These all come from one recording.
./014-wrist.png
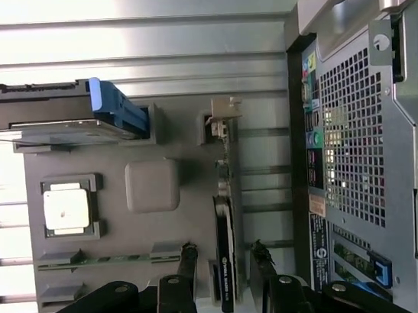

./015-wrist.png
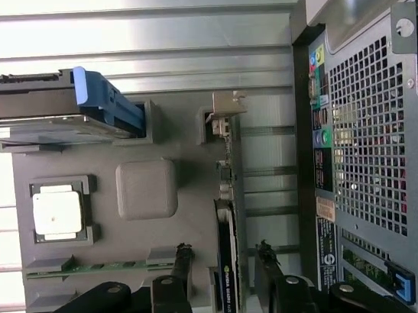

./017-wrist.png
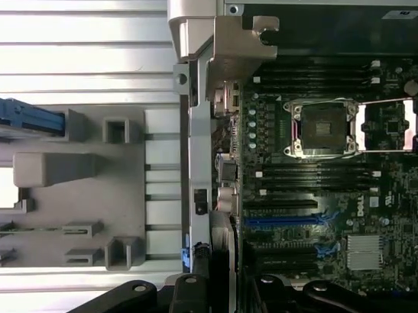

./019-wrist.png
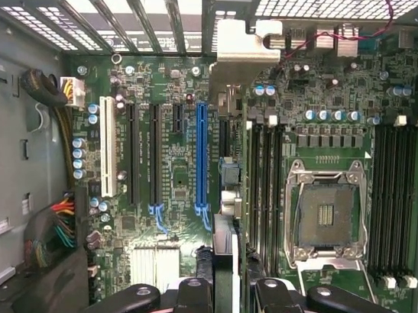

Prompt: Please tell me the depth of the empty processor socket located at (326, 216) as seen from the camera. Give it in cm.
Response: 27.6 centimetres

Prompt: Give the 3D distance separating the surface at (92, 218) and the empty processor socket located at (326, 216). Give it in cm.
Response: 21.5 centimetres

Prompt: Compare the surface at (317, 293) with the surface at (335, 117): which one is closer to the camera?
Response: the surface at (317, 293)

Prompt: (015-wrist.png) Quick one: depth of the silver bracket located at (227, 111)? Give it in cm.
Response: 16.8 centimetres

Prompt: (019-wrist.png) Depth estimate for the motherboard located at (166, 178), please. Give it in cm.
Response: 27.2 centimetres

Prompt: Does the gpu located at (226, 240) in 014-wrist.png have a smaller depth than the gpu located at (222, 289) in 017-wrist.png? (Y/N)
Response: N

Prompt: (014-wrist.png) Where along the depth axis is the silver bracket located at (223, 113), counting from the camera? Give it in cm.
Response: 18.7 centimetres

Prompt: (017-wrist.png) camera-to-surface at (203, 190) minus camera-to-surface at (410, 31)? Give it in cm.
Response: -7.9 centimetres

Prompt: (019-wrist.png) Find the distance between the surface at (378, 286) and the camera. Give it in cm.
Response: 27.3 centimetres

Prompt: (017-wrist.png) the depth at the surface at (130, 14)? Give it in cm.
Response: 39.3 centimetres

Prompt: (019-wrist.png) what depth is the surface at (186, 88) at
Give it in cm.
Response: 26.9 centimetres

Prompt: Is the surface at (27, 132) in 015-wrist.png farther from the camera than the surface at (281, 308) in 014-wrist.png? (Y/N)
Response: Y

